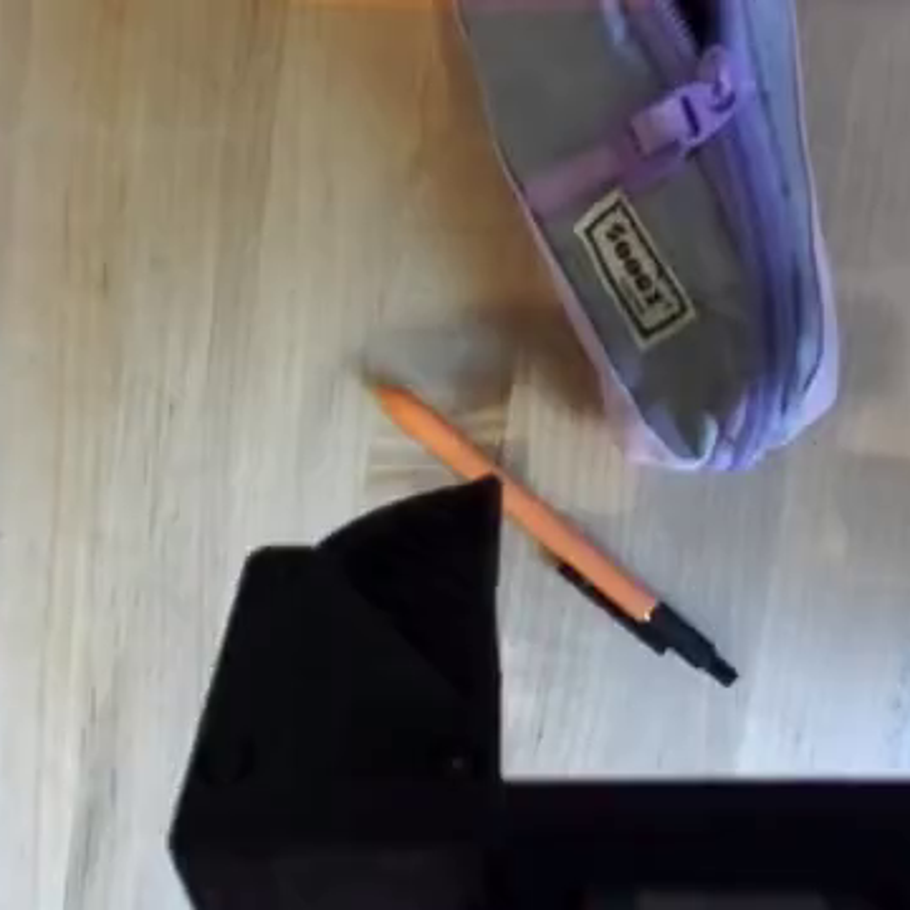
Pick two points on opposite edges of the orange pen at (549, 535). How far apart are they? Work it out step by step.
Physical span ≈ 15.2 cm
Endpoints: (374, 388), (727, 684)
Span in the image = sqrt((727 - 374)^2 + (684 - 388)^2) = 461 px
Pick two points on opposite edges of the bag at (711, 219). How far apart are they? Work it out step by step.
Physical span ≈ 7.6 cm
Endpoints: (538, 243), (814, 206)
Span in the image = sqrt((814 - 538)^2 + (243 - 206)^2) = 278 px
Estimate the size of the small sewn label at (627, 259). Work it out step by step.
Physical span ≈ 4.0 cm
Endpoints: (595, 204), (672, 335)
Span in the image = sqrt((672 - 595)^2 + (335 - 204)^2) = 152 px
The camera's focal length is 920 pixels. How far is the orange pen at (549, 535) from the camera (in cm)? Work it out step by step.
Depth = focal length * physical span / span in the image = 920 * 15.2 / 461 = 30.3 cm
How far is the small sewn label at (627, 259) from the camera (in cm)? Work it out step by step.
Depth = focal length * physical span / span in the image = 920 * 4.0 / 152 = 24.2 cm
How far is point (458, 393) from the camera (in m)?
0.308
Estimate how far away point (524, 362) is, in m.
0.305
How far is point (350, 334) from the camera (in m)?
0.311
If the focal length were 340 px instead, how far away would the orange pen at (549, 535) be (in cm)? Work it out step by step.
Depth = focal length * physical span / span in the image = 340 * 15.2 / 461 = 11.2 cm
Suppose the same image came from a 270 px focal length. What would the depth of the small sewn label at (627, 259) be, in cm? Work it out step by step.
Depth = focal length * physical span / span in the image = 270 * 4.0 / 152 = 7.1 cm
